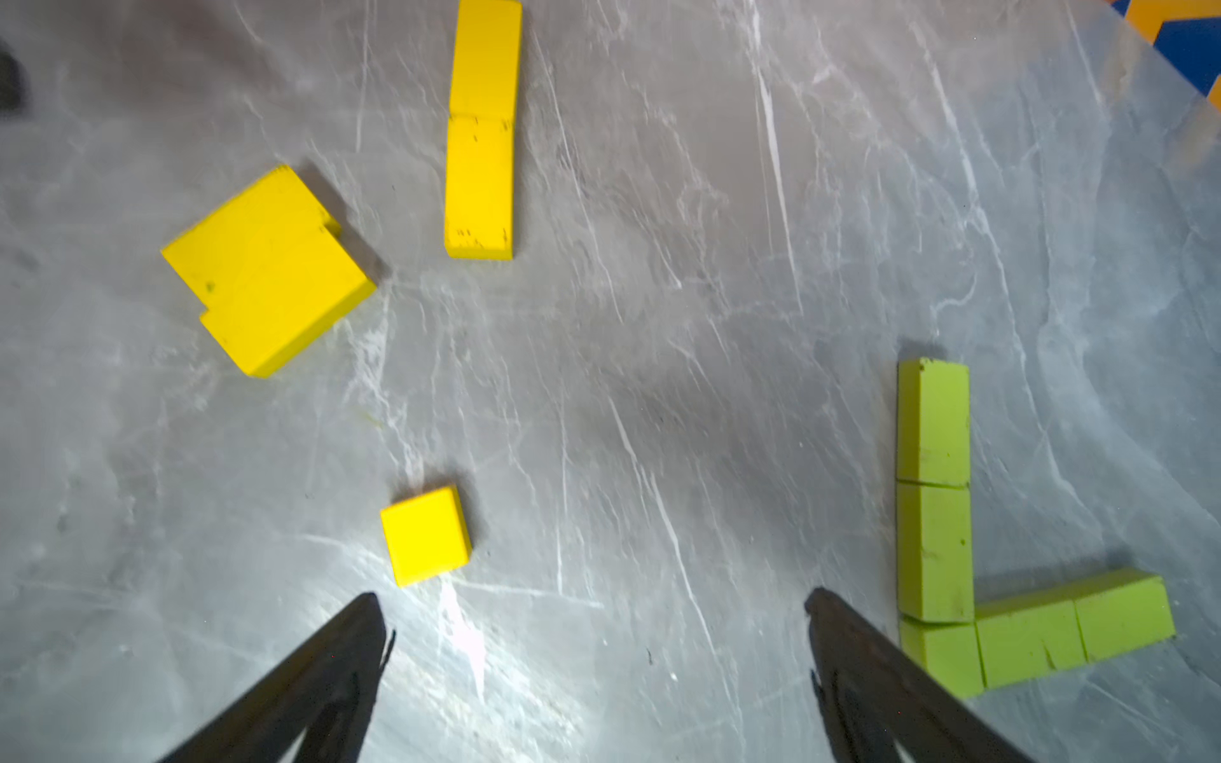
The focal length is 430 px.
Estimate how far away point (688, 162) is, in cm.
23.8
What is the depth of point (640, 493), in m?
0.210
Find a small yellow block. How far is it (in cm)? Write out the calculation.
Location: (421, 522)
Endpoints: (388, 547), (465, 524)
Apparent span = sqrt((465 - 388)^2 + (547 - 524)^2) = 80 px
True span ≈ 3.2 cm
Distance = focal length * true span / apparent span = 430 * 3.2 / 80 = 17.2 cm
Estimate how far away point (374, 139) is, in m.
0.212
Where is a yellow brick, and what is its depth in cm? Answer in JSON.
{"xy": [213, 255], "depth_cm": 17.9}
